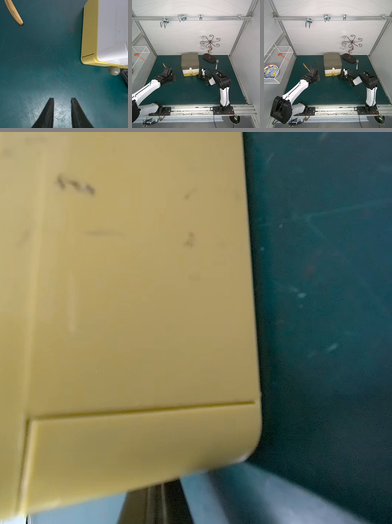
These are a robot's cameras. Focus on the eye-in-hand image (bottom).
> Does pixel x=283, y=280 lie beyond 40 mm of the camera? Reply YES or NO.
YES
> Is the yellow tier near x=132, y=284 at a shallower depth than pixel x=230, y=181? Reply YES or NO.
YES
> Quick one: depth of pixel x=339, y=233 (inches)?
Approx. 2.8 in
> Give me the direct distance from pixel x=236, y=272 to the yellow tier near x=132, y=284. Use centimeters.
Approx. 3.3 cm
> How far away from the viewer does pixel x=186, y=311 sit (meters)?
Approx. 0.064 m
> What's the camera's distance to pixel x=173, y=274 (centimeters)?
Approx. 6.3 cm
